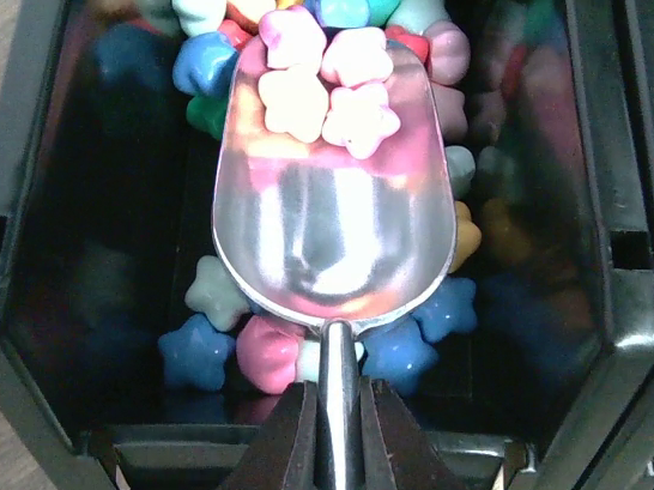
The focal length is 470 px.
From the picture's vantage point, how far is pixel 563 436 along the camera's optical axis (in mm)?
94

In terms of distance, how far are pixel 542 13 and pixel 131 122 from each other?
0.104 meters

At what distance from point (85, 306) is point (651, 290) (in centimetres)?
11.3

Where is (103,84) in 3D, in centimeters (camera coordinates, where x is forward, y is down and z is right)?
(10.8, -3.7, -5.2)

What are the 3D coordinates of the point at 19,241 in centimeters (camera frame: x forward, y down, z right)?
(8.4, -0.1, -5.5)

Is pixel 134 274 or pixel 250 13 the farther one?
pixel 250 13

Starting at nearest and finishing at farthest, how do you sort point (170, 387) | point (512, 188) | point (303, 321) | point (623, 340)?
point (623, 340), point (303, 321), point (512, 188), point (170, 387)

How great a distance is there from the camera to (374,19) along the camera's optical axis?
0.162 metres

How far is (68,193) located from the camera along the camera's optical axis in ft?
0.321

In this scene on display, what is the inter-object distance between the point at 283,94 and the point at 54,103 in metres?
0.059

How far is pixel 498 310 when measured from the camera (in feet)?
0.417

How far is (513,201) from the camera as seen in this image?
0.119m

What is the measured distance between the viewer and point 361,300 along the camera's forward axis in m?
0.103

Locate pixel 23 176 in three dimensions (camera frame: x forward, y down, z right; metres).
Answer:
(0.086, -0.012, -0.056)

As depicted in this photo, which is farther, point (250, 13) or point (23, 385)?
point (250, 13)

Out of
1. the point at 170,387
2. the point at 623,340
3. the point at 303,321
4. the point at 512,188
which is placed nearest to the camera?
the point at 623,340

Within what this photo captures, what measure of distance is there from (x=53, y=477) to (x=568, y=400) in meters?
0.115

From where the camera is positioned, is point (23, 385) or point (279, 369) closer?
point (23, 385)

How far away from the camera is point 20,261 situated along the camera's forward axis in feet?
0.279

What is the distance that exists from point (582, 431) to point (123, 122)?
12.6 cm

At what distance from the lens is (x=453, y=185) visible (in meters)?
0.150

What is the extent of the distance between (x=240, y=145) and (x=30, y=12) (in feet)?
0.167

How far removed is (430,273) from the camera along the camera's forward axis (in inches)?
4.10
